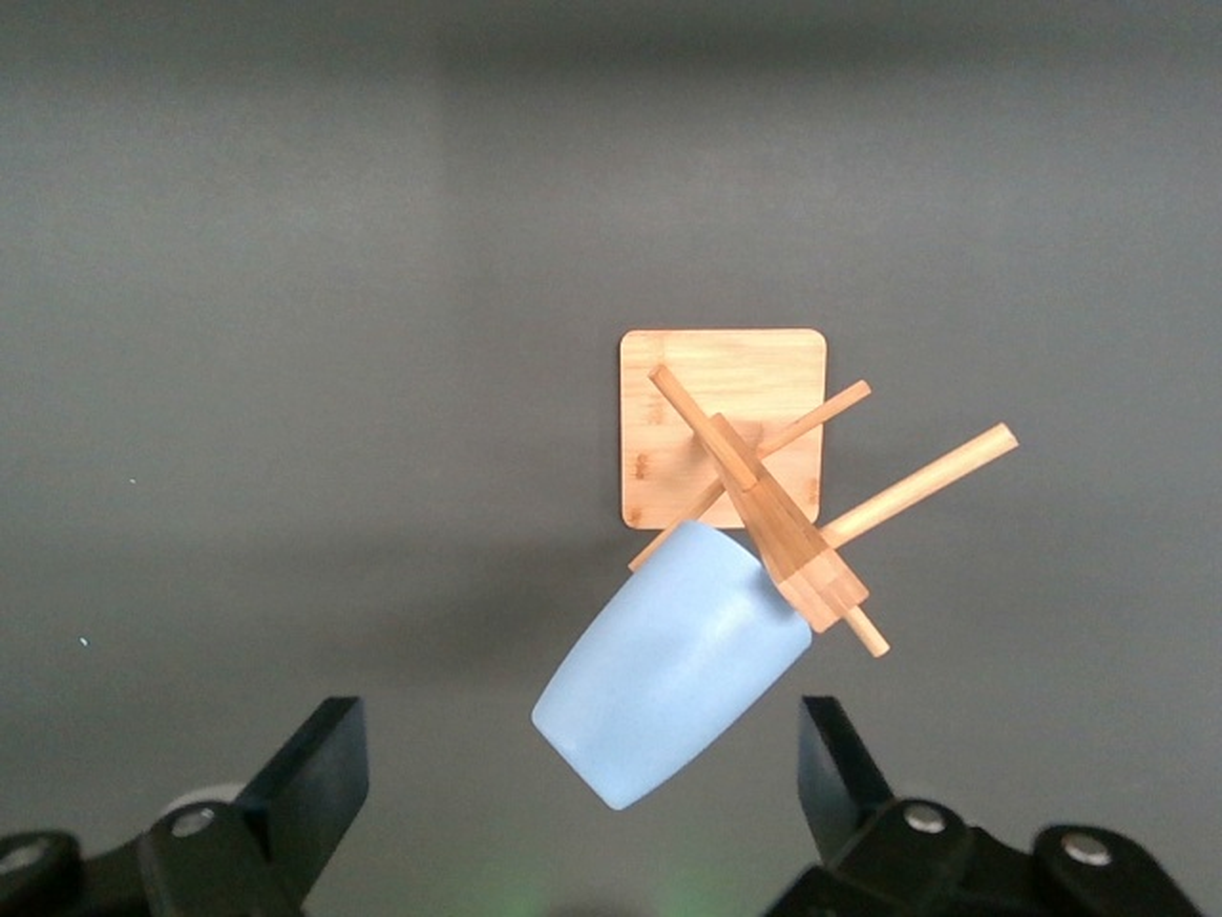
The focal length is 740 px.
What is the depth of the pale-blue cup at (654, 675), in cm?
29.0
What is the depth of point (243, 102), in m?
0.552
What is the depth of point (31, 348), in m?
0.590
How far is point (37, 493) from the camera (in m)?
0.614
